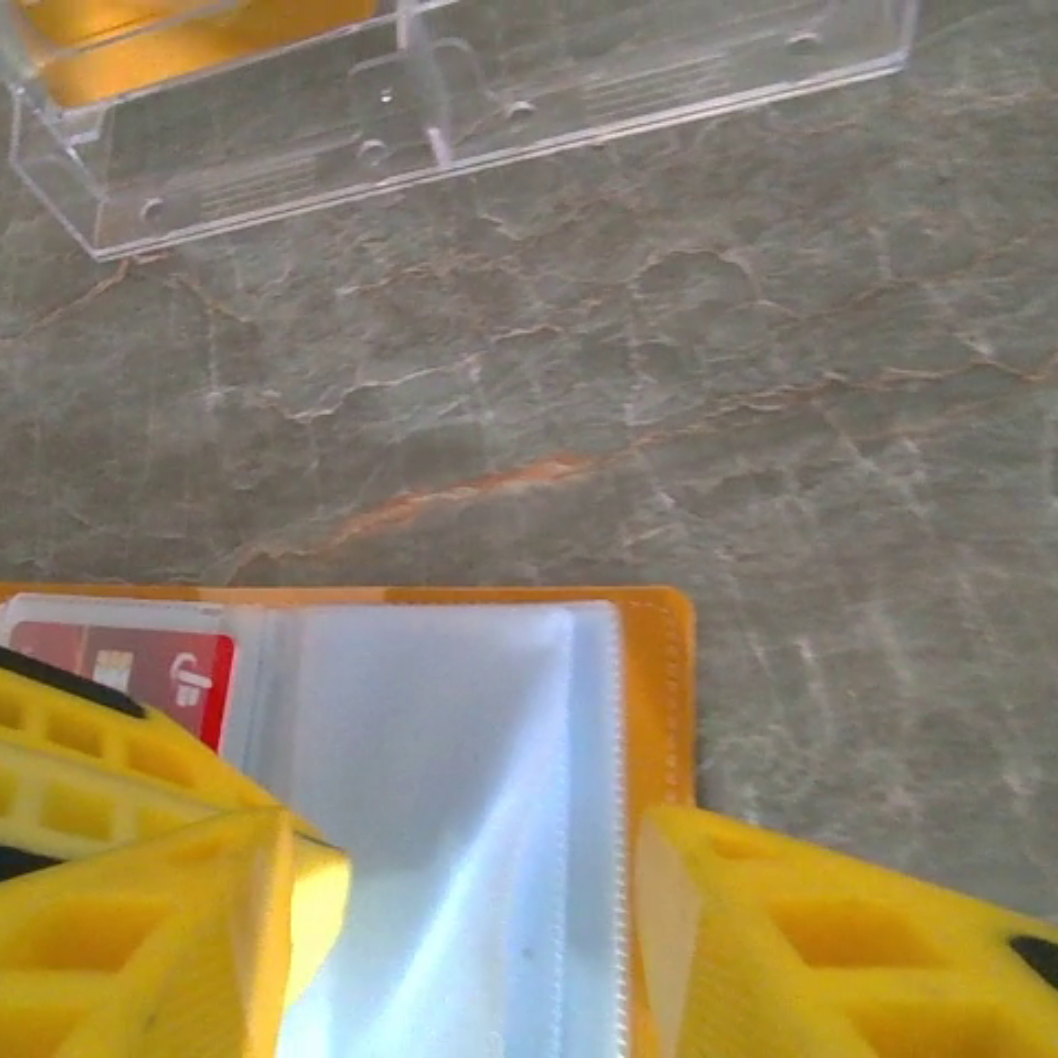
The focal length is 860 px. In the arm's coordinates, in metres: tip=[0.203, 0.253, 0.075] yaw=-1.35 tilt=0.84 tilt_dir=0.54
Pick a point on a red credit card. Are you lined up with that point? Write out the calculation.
Red credit card: pixel (177, 673)
Going straight down, the gripper lands at: (570, 836)
Gap right in the picture: about -0.077 m
Gap up in the picture: about 0.030 m
Picture right, in the arm's axes = (cos(yaw), sin(yaw)) = (cos(-1.35), sin(-1.35)) = (0.219, -0.976)
Picture up, in the arm's axes = (-sin(yaw), cos(yaw)) = (0.976, 0.219)
Move = gap right * picture right + gap up * picture up = -0.077 * (0.219, -0.976) + 0.030 * (0.976, 0.219) = (0.012, 0.082) m
Target = tip + move = (0.203, 0.253) + (0.012, 0.082) = (0.215, 0.335) m
Distance to move = sqrt(0.012^2 + 0.082^2) = 0.083 m
Lined up (within 0.02 m)? 0.083 >= 0.02, so no
